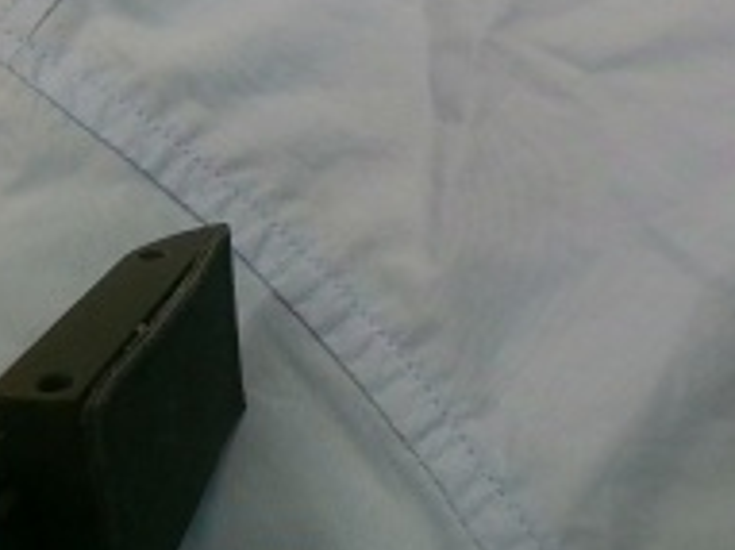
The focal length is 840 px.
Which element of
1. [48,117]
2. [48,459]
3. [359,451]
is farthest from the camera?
[48,117]

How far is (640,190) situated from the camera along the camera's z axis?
4.34 inches

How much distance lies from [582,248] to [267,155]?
45 mm

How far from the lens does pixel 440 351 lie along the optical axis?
103 mm

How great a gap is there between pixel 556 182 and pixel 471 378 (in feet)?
0.099

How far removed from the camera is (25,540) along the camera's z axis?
0.065 m

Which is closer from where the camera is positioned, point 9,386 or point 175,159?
point 9,386

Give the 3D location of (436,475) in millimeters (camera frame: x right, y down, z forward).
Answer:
(8, 23, 97)

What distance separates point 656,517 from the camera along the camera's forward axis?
9.2 centimetres

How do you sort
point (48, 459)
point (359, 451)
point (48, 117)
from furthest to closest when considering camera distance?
point (48, 117) > point (359, 451) > point (48, 459)

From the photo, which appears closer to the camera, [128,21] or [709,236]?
[709,236]

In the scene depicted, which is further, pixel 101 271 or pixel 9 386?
pixel 101 271

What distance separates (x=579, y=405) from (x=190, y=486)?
45 millimetres

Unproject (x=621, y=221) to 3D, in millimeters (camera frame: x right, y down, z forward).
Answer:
(34, -7, 109)

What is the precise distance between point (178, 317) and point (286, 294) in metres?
0.033

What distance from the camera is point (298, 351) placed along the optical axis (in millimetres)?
106

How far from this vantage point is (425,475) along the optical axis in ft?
0.318

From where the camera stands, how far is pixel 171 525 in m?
0.075

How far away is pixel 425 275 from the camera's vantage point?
108 mm

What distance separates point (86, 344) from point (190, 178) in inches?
2.00

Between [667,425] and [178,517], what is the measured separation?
0.182ft

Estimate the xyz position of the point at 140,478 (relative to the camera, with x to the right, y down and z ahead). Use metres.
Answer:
(-0.018, 0.016, 0.069)

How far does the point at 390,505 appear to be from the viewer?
9.6 cm
